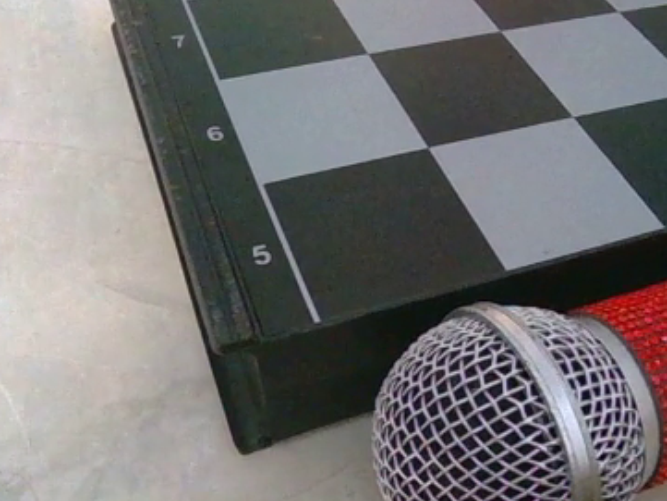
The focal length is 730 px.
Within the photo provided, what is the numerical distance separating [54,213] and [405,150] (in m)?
0.104

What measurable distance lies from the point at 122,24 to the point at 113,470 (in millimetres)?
115

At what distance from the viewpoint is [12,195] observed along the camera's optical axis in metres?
0.216

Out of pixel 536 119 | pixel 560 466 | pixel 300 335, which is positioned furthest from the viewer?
pixel 536 119

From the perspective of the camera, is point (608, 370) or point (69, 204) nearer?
point (608, 370)

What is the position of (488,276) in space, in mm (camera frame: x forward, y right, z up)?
(144, 31, -5)

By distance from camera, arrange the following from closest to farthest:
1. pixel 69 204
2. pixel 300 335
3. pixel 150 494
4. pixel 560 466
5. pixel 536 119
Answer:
pixel 560 466 < pixel 300 335 < pixel 150 494 < pixel 536 119 < pixel 69 204

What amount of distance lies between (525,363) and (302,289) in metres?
0.046

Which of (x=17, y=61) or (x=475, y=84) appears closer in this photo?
(x=475, y=84)

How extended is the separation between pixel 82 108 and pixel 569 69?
0.152m

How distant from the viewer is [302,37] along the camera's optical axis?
0.199 metres

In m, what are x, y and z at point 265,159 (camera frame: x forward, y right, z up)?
(0.166, -0.015, 0.020)

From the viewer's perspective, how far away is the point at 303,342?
137 mm

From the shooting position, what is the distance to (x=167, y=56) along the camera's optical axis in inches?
7.59

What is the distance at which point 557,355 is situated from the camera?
121 mm

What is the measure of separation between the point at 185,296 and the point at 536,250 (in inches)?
3.61

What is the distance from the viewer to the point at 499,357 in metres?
0.122

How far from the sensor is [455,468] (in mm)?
119

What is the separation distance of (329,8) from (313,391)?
0.373 ft

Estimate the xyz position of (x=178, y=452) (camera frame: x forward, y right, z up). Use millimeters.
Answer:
(162, -34, -45)

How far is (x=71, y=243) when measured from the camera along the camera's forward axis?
20.3 cm

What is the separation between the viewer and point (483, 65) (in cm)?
19.3

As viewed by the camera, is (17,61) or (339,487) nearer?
(339,487)
